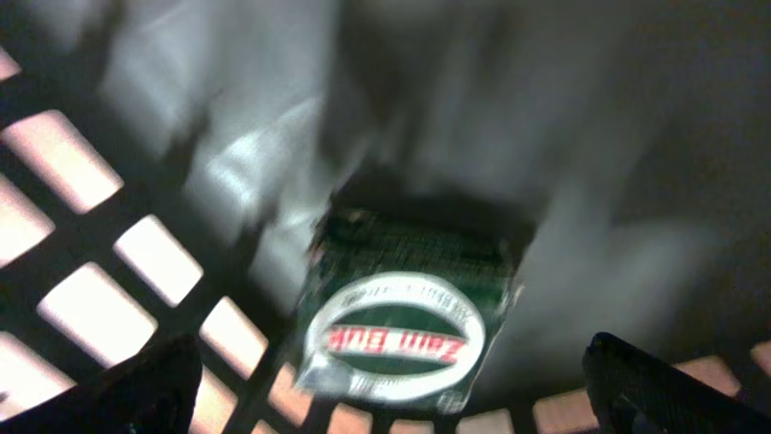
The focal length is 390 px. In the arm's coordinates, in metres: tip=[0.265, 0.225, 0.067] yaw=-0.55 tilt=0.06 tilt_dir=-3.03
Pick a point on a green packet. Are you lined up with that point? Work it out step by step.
Green packet: pixel (413, 287)
Spot straight below the gripper: (388, 303)
Error right in the image ≈ 0.007 m
Error up in the image ≈ 0.006 m
Image right, in the arm's axes = (cos(yaw), sin(yaw)) = (cos(-0.55), sin(-0.55)) = (0.853, -0.523)
Image up, in the arm's axes = (-sin(yaw), cos(yaw)) = (0.523, 0.853)
Move = error right · image right + error up · image up = 0.007 · (0.853, -0.523) + 0.006 · (0.523, 0.853) = (0.009, 0.001) m
Goal = tip + move = (0.265, 0.225) + (0.009, 0.001) = (0.274, 0.226) m
Length of the move = √(0.009² + 0.001²) = 0.009 m
Lined up (within 0.02 m)? 0.009 < 0.02, so yes
